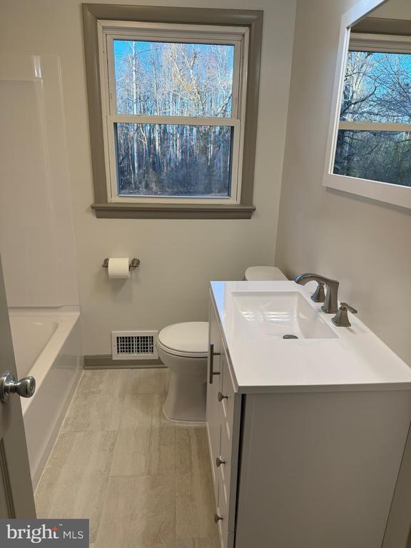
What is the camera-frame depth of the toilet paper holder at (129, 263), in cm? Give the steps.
Opposite edges: (102, 264), (140, 264)
Real size parallel to the image plane ~ 24.2 cm
Size in pixels = 140 - 102 = 38 px
Focal length ~ 390 px
Distance = focal length * real size / size in pixels = 390 * 24.2 / 38 = 248.4 cm
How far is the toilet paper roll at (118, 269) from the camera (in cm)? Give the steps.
Opposite edges: (107, 268), (129, 268)
Real size parallel to the image plane ~ 13.9 cm
Size in pixels = 129 - 107 = 22 px
Distance = focal length * real size / size in pixels = 390 * 13.9 / 22 = 246.4 cm
